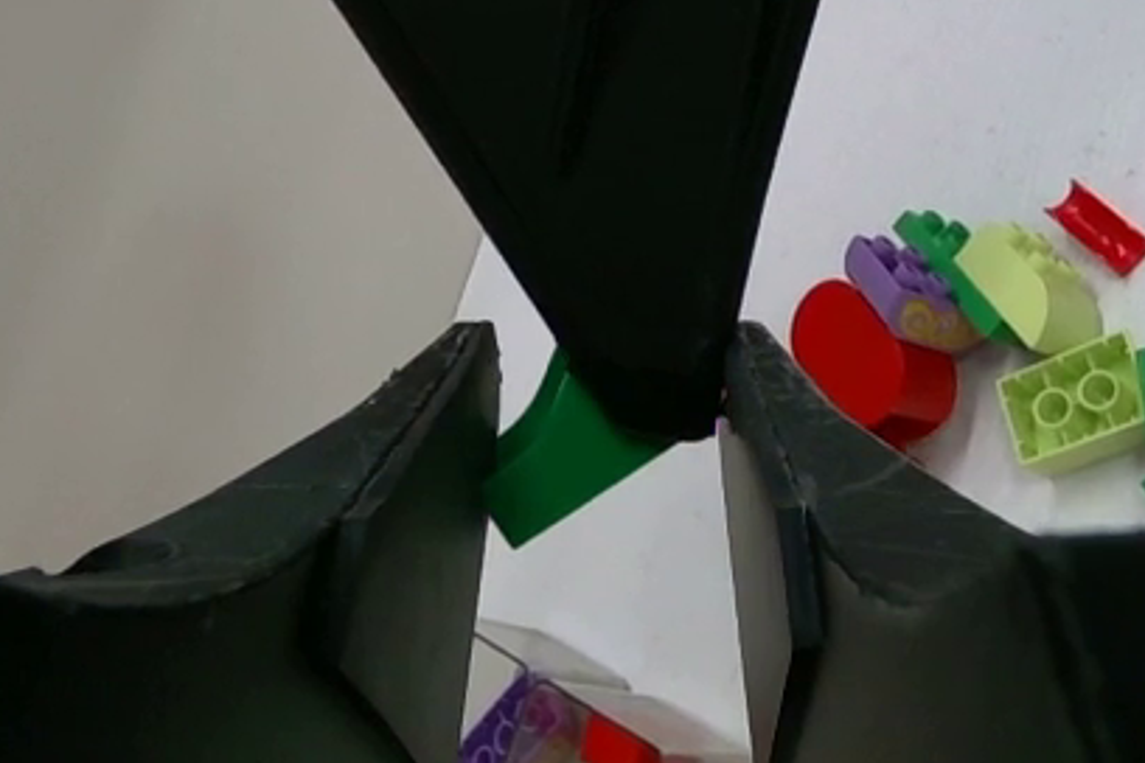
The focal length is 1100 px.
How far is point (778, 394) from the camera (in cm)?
11.2
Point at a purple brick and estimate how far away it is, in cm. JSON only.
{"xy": [891, 273], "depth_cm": 38.1}
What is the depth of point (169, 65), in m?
0.532
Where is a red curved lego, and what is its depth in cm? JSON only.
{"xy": [1095, 225], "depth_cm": 38.6}
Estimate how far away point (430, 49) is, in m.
0.118
